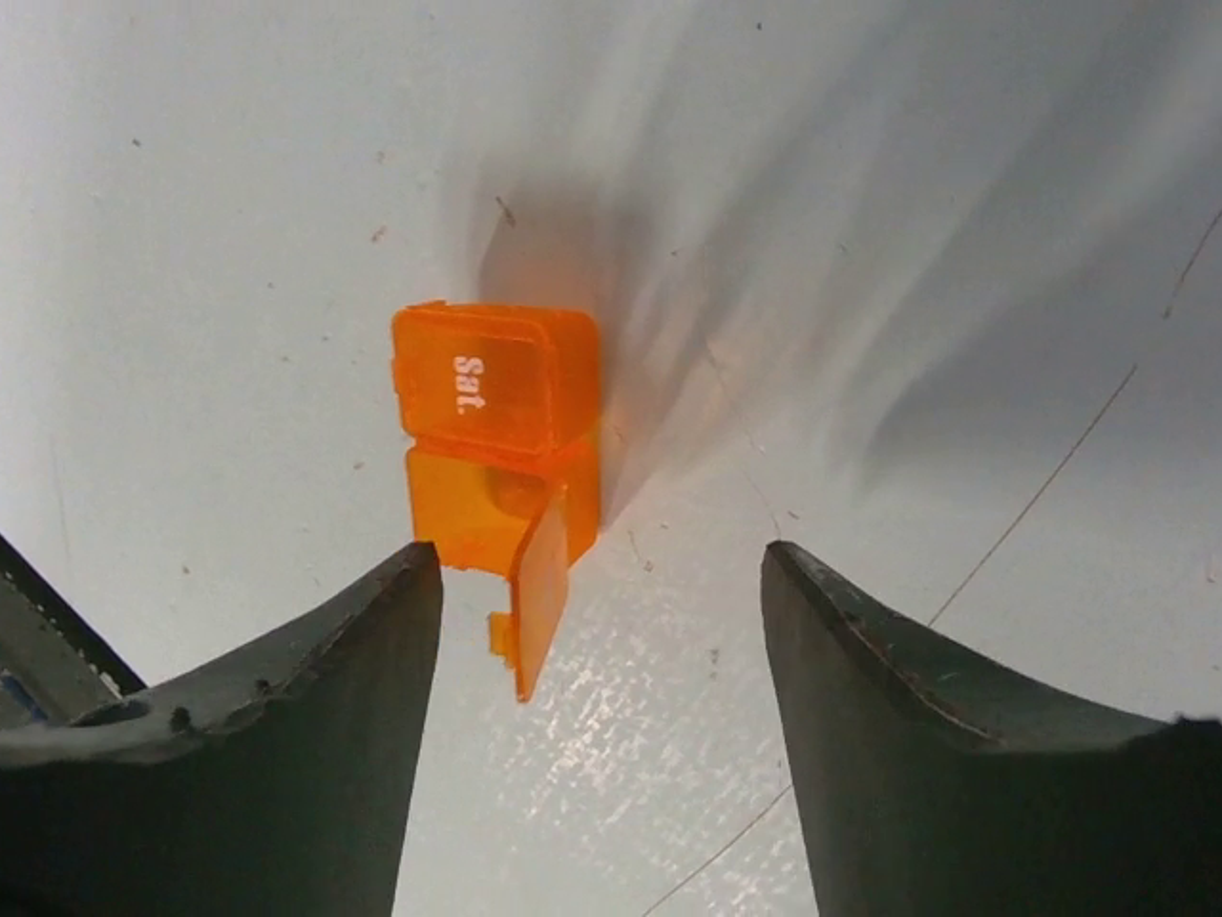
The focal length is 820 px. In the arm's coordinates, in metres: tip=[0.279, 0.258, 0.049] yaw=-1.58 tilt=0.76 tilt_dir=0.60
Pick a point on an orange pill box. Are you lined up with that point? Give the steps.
Orange pill box: pixel (499, 363)
Going straight down, the gripper lands at: (601, 556)
Offset right in the picture ≈ -0.027 m
Offset up in the picture ≈ 0.032 m
Picture right, in the arm's axes = (cos(yaw), sin(yaw)) = (cos(-1.58), sin(-1.58)) = (-0.009, -1.000)
Picture up, in the arm's axes = (-sin(yaw), cos(yaw)) = (1.000, -0.009)
Move = offset right × picture right + offset up × picture up = -0.027 × (-0.009, -1.000) + 0.032 × (1.000, -0.009) = (0.032, 0.027) m
New position = tip + move = (0.279, 0.258) + (0.032, 0.027) = (0.311, 0.285) m
Distance to move = √(0.032² + 0.027²) = 0.042 m
Lined up (within 0.02 m)? 0.042 ≥ 0.02, so no
